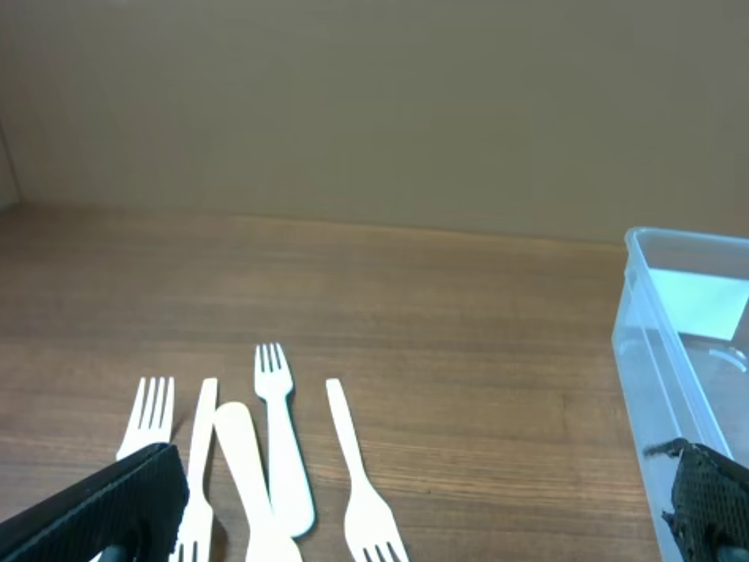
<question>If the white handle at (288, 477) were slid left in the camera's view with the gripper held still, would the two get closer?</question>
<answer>no</answer>
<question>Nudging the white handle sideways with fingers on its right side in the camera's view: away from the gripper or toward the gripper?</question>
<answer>away from the gripper</answer>
